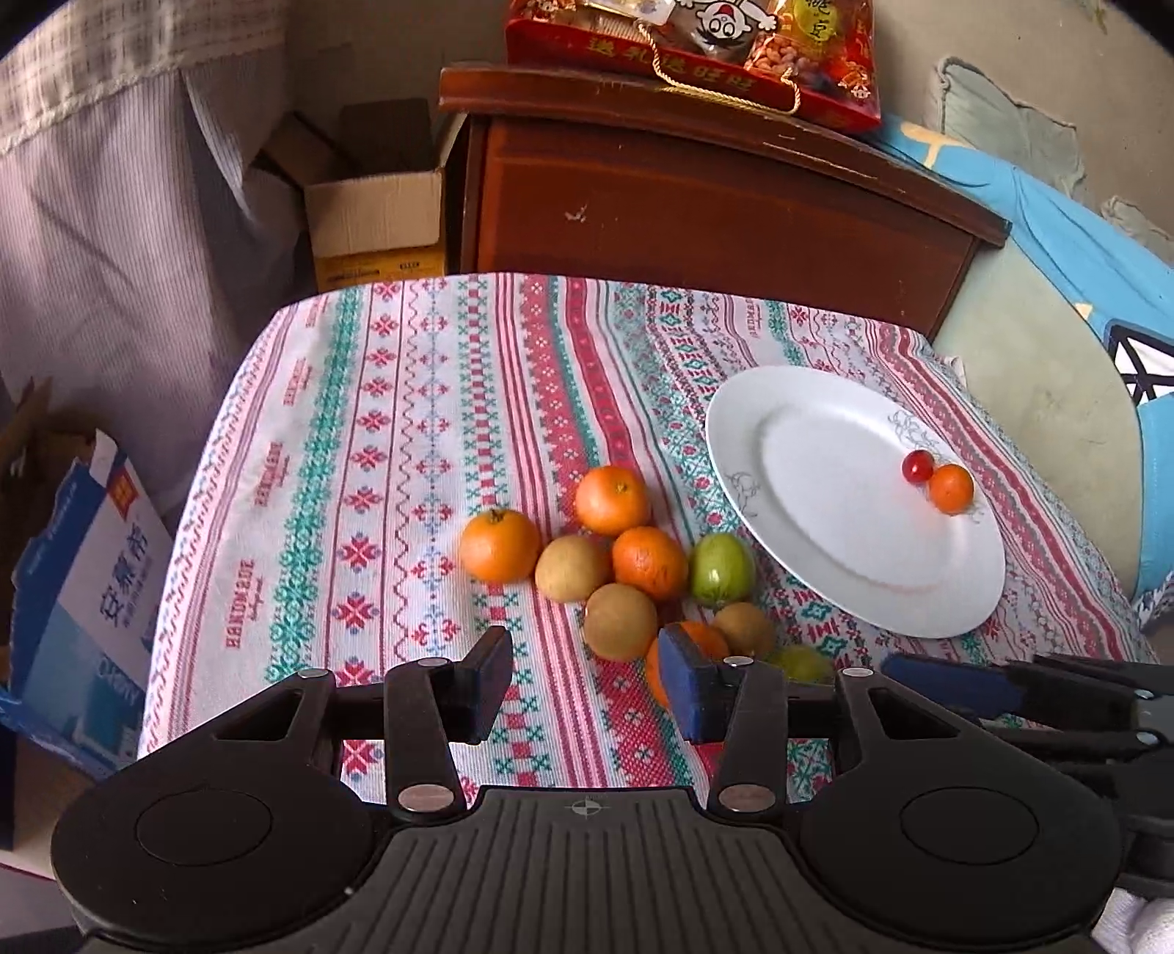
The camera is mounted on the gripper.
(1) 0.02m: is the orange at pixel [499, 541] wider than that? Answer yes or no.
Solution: Yes
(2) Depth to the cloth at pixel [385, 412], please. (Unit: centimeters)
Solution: About 28cm
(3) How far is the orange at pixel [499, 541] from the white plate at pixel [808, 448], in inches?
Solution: About 8in
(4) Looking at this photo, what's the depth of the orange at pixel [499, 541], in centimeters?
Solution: About 21cm
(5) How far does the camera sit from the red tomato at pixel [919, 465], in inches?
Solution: About 12in
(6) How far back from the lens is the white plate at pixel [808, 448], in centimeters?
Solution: About 30cm
